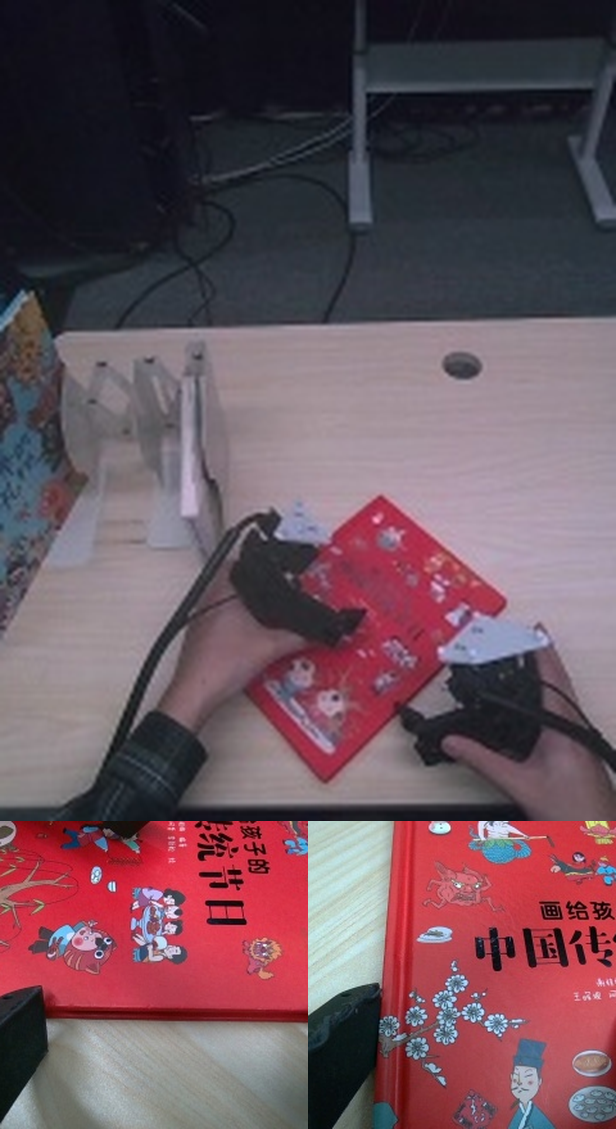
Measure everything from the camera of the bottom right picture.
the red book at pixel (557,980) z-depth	9 cm
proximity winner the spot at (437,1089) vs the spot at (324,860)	the spot at (437,1089)
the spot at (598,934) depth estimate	10 cm
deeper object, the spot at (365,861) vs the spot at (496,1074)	the spot at (365,861)
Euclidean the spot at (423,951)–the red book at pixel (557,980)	5 cm
